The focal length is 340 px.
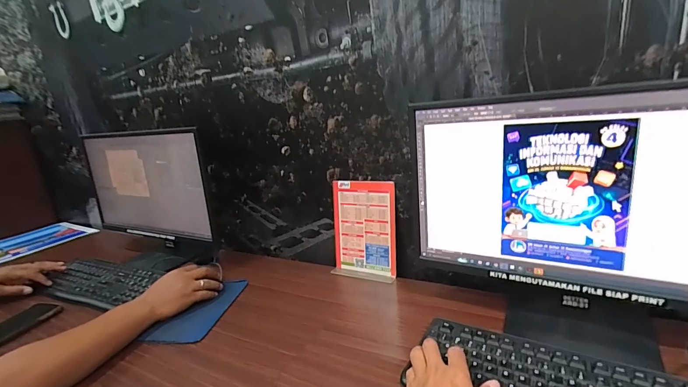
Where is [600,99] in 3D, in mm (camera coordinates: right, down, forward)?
(327, -120, 434)

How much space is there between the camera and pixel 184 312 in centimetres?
68.1

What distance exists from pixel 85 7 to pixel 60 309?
92.8 centimetres

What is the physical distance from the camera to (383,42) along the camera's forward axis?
2.153ft

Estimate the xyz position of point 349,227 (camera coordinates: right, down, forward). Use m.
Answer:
(0.012, 0.079, 0.787)

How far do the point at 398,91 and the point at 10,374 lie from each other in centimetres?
73.8

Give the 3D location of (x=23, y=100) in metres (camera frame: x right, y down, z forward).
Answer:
(-1.431, -0.418, 1.524)

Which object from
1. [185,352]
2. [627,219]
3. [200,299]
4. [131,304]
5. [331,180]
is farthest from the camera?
[331,180]

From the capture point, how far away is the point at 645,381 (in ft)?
1.33

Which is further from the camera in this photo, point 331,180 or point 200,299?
point 331,180

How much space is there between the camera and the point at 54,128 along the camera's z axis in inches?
54.98

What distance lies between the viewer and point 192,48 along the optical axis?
905 mm

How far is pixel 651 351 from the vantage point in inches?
18.06

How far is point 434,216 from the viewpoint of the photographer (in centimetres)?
59.8

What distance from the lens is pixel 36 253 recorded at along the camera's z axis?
1.24m

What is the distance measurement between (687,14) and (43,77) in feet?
6.20

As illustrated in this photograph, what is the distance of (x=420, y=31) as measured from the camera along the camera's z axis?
0.62 metres

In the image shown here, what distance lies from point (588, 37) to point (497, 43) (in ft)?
0.41

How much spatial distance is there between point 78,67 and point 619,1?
1497mm

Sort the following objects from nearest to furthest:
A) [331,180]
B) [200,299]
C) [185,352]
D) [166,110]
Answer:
[185,352] < [200,299] < [331,180] < [166,110]

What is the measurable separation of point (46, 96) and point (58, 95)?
0.07m

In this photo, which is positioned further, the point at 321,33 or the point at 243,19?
the point at 243,19

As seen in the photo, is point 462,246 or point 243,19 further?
point 243,19
